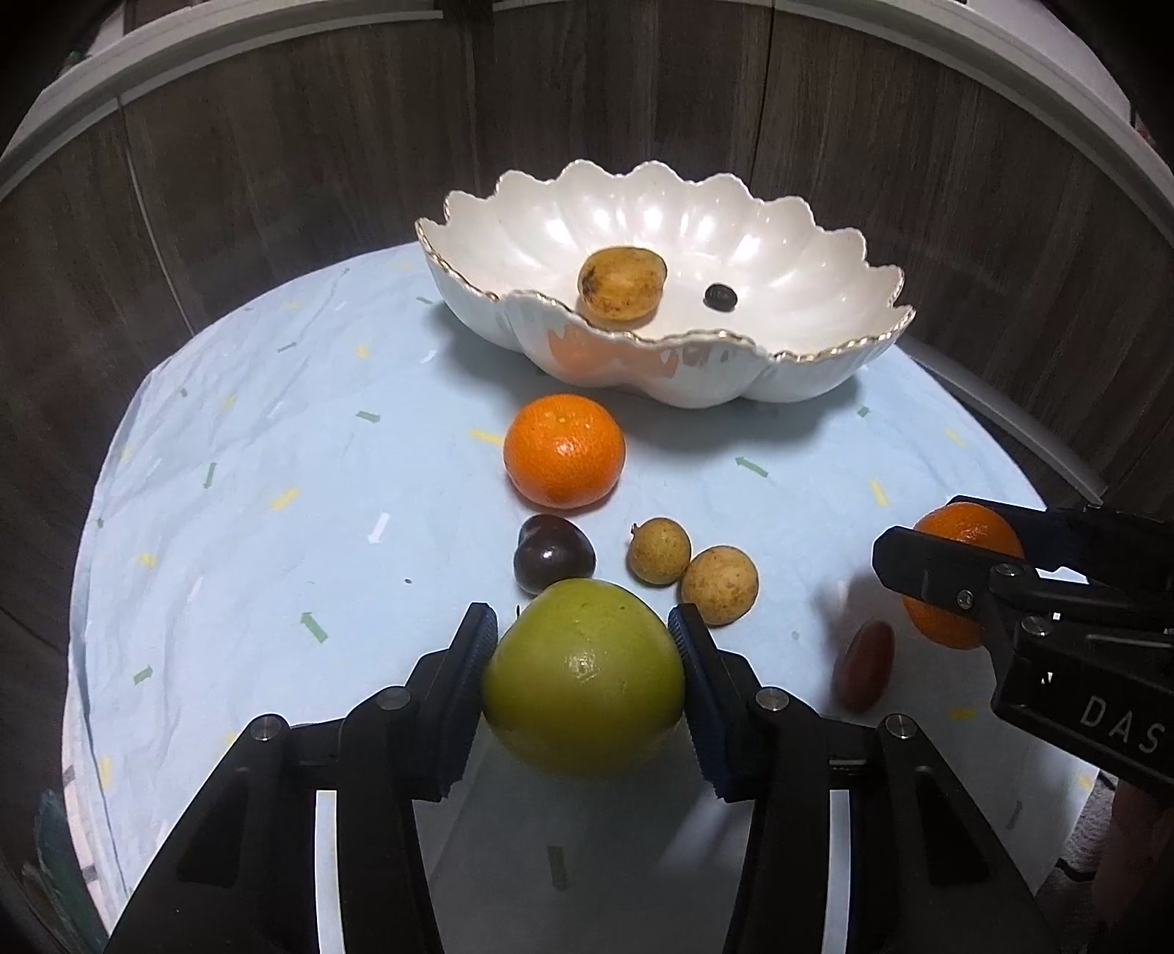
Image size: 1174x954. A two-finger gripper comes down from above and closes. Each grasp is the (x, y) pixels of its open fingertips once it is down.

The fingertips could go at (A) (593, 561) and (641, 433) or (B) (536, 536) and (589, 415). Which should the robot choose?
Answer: B

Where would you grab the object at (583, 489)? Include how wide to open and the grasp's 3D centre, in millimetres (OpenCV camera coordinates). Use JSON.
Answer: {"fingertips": [[481, 470], [649, 469]], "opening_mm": 67, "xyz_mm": [-6, -11, 177]}

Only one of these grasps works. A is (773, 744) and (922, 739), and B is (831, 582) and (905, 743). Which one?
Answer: B

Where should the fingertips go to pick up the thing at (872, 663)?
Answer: [[812, 658], [898, 677]]

